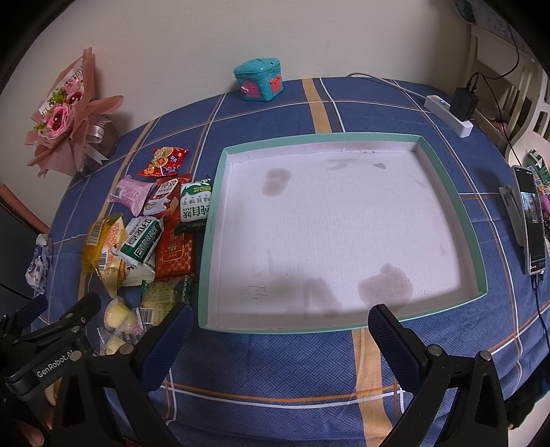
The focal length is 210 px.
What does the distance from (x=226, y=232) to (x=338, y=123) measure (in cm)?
24.5

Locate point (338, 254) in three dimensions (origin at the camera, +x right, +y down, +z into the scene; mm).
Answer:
(60, 13, 206)

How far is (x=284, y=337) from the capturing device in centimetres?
18.1

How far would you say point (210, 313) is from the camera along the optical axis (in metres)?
0.187

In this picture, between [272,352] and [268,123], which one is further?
[268,123]

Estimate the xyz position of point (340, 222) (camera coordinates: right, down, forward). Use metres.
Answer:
(0.067, -0.021, 0.221)

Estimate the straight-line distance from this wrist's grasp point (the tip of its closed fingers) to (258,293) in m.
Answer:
0.078

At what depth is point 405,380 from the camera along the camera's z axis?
0.193 ft

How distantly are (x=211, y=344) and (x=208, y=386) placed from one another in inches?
1.82

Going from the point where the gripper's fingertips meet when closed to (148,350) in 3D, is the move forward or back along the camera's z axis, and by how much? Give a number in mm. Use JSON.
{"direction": "back", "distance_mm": 68}

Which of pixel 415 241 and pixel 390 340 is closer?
pixel 390 340

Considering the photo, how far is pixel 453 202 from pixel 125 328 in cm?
41.7

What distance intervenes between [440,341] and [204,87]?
0.660 metres

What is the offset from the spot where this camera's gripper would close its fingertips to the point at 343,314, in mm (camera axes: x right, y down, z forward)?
(58, 30, 52)

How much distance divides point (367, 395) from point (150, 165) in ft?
1.371

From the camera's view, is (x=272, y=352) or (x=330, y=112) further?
(x=330, y=112)

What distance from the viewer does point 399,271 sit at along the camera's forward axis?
18.7cm

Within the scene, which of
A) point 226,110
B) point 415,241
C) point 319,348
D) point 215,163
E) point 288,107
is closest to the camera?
point 319,348

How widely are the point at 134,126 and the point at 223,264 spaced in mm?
589

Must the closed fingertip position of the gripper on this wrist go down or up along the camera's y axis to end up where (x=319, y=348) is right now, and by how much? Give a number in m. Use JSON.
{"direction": "down", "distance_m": 0.059}

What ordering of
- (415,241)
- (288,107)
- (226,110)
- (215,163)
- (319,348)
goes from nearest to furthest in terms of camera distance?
(319,348)
(415,241)
(215,163)
(288,107)
(226,110)

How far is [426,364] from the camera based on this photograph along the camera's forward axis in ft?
0.175

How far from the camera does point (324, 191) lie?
0.791 ft

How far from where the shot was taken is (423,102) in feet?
1.030

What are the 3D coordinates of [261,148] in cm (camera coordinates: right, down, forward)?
(-2.3, -12.7, 26.6)

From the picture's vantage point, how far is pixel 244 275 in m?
0.213

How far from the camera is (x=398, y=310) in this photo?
6.76 inches
